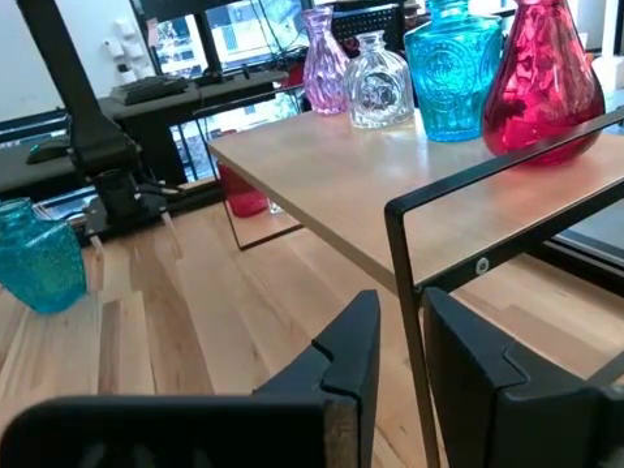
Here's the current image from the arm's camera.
- Do I correct left or right to get aligned with the pink vase near x=325, y=65? Reply in plain English.
- Aligning the TCP with the pink vase near x=325, y=65 requires a shift to the left.
- Do I correct left or right to get aligned with the red vase near x=545, y=98? Reply in plain English.
- Aligning the TCP with the red vase near x=545, y=98 requires a shift to the right.
- Give the along-axis distance from the fingertip plane to the pink vase near x=325, y=65. [meters] Reply in plain English.
- Only counting the approach direction, the pink vase near x=325, y=65 is forward of the fingertip plane by 0.409 metres.
